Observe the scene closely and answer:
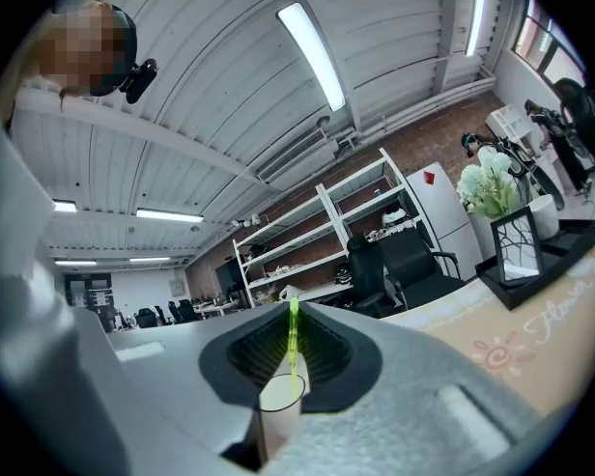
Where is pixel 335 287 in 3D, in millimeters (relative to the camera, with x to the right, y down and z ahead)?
(514, 668, 1898)

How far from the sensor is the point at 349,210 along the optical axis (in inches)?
92.96

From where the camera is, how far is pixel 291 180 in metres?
2.54

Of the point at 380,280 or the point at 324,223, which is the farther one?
the point at 324,223

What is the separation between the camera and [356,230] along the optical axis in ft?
7.41

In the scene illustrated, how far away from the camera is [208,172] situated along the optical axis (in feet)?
6.50

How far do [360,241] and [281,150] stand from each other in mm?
1905

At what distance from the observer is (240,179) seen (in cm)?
244.4

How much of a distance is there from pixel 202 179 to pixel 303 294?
2.52 meters

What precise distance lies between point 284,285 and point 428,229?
254.4 centimetres

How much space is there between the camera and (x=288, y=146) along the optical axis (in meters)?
2.12

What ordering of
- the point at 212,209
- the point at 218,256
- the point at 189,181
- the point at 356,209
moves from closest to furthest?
the point at 356,209
the point at 189,181
the point at 212,209
the point at 218,256

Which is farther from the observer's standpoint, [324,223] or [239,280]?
[239,280]

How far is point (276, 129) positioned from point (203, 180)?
1448mm

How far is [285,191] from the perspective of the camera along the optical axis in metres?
2.83

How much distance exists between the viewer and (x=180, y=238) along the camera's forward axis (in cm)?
345.2

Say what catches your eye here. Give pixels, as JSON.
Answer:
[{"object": "thin green stick", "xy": [292, 360]}]

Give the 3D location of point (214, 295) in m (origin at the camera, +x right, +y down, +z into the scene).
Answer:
(-2.593, 1.854, 4.101)
